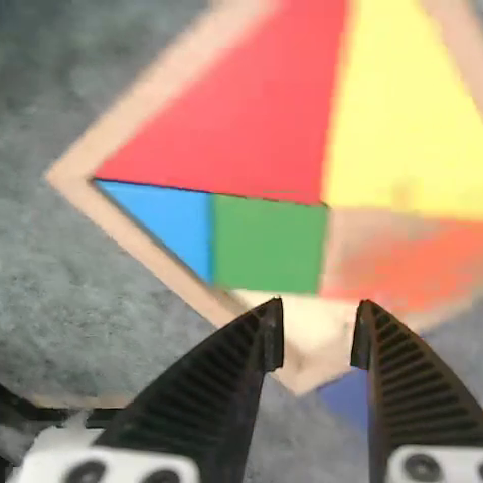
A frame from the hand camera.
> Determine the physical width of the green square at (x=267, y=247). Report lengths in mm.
37 mm wide.
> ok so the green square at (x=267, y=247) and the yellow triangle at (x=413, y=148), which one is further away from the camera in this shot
It's the green square.
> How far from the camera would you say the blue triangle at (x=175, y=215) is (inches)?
I'd estimate 5.9 in.
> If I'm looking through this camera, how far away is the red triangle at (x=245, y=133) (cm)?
I'd estimate 13.5 cm.
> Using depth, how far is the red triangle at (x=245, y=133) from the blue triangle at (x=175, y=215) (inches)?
Roughly 1.5 in in a straight line.
